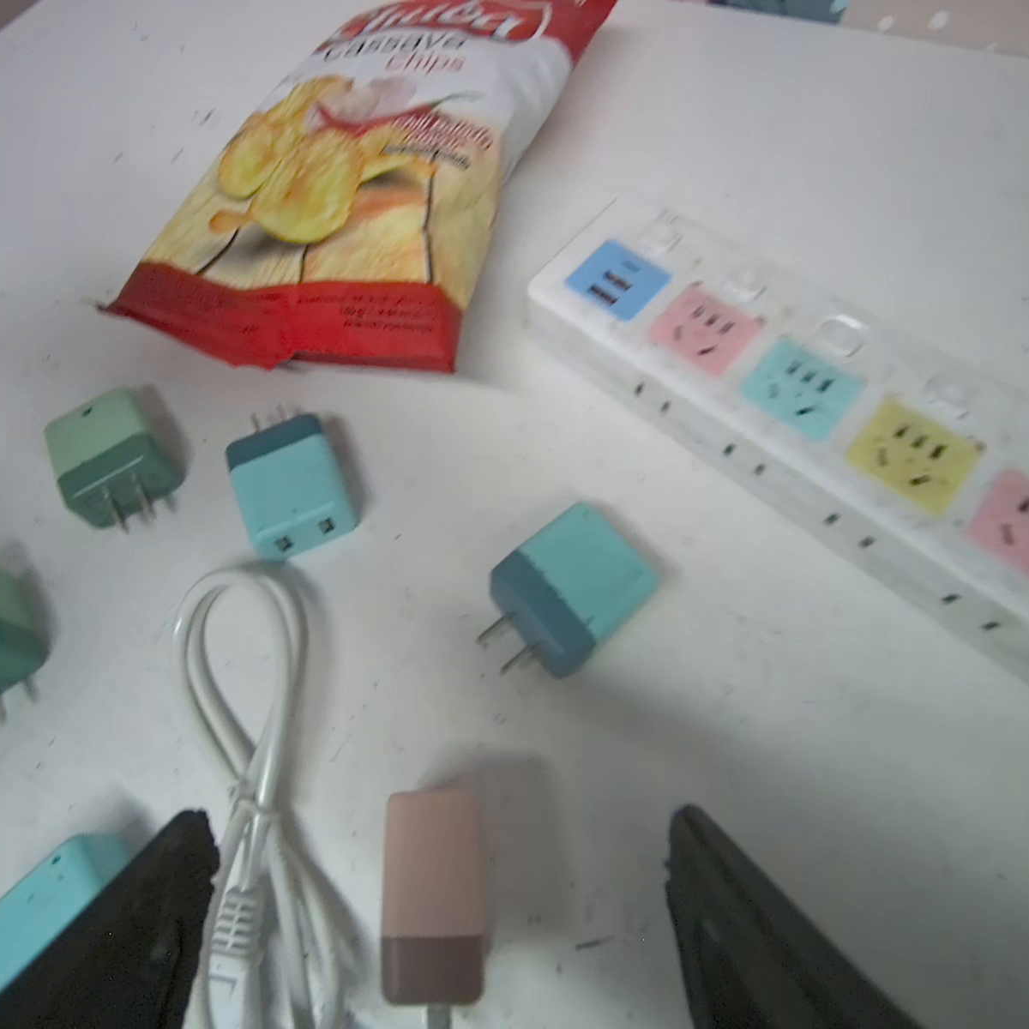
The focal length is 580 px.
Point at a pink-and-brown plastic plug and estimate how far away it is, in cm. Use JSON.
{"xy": [434, 889], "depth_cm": 15.2}
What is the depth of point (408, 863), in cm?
15.5
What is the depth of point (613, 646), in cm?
21.4
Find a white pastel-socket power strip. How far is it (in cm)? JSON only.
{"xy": [871, 418], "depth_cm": 21.2}
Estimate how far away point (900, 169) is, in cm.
30.9
